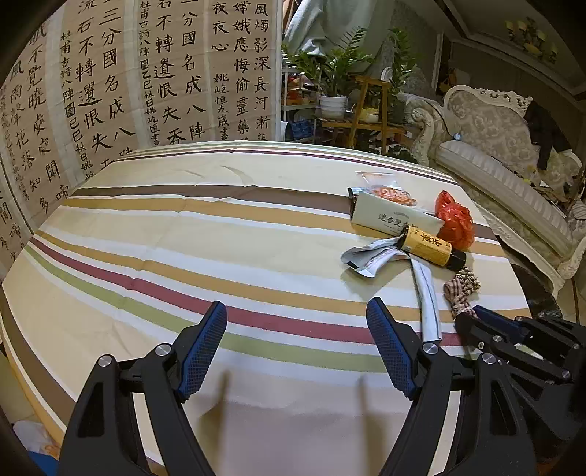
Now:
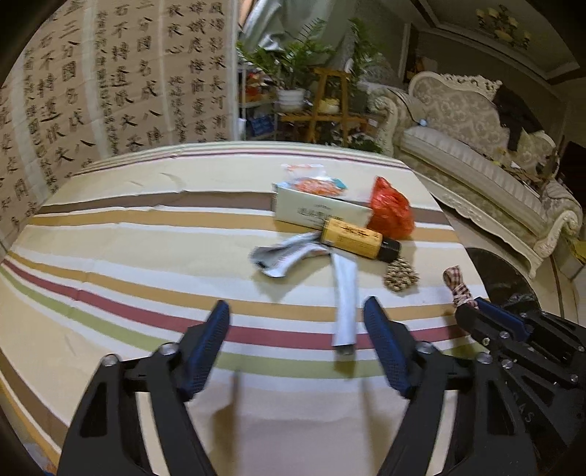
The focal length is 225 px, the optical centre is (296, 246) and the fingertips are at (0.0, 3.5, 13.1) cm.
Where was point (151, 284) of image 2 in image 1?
[228, 278]
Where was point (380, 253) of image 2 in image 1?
[449, 262]
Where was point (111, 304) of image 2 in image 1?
[177, 296]
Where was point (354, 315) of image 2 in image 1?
[437, 316]
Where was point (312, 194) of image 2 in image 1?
[392, 201]
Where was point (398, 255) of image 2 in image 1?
[464, 264]
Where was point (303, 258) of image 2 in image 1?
[388, 261]
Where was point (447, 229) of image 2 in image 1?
[495, 244]
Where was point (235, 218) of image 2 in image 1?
[313, 218]
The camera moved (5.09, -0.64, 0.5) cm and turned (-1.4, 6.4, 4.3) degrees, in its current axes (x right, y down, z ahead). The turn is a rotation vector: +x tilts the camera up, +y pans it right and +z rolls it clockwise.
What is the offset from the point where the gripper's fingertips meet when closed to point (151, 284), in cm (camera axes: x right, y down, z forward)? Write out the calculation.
Match in image 1: (228, 278)
Lens distortion: too large to triangulate
Estimated depth ~ 15.7 cm
Right of the camera ~ -12.0 cm
Down from the camera ~ 3.2 cm
Offset = (right, down, depth) - fingertips = (-12.0, 3.2, 15.7) - (0.0, 3.5, 13.1) = (-12.0, -0.3, 2.6) cm
Between the fingers? no
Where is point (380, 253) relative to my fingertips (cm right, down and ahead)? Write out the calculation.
Match in image 1: (449, 262)
Lens distortion: too large to triangulate
Estimated depth ~ 18.4 cm
Right of the camera ~ 7.2 cm
Down from the camera ~ 0.7 cm
Offset = (right, down, depth) - fingertips = (7.2, 0.7, 18.4) - (0.0, 3.5, 13.1) = (7.2, -2.8, 5.3) cm
Between the fingers? no
